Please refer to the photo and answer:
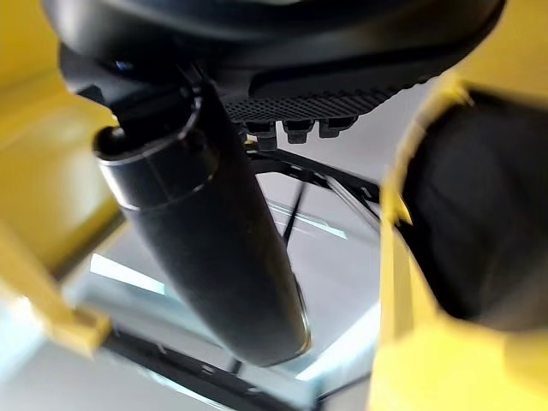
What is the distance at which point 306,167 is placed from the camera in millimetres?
565

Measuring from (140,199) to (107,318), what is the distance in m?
0.37

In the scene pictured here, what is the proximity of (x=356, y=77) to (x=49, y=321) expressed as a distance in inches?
16.09

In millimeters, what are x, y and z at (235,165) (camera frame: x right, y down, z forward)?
(-9, -12, 63)

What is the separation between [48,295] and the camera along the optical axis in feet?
0.96

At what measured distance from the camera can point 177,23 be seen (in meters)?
0.04

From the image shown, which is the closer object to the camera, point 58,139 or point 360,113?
point 360,113

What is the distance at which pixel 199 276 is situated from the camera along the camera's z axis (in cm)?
6.9

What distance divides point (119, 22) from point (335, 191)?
1.860ft

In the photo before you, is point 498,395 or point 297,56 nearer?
point 297,56

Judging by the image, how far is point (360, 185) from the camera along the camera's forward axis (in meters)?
0.59

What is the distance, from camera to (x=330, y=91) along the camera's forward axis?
61 mm

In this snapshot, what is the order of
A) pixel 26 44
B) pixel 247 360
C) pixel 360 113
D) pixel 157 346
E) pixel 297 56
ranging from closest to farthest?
pixel 297 56
pixel 360 113
pixel 247 360
pixel 26 44
pixel 157 346

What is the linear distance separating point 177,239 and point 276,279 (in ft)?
0.11

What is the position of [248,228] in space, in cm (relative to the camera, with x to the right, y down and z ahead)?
(-0.6, 0.4, 6.7)

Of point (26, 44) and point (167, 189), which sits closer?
point (167, 189)

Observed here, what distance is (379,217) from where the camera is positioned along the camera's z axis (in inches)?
21.35

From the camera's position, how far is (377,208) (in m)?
0.56

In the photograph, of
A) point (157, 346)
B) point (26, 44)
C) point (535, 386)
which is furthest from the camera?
point (157, 346)

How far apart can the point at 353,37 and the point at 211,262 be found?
0.06 metres

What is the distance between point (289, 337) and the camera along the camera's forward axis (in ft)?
0.30

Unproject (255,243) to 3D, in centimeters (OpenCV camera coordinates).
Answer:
(-0.5, 0.8, 7.0)

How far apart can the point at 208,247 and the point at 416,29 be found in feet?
0.20
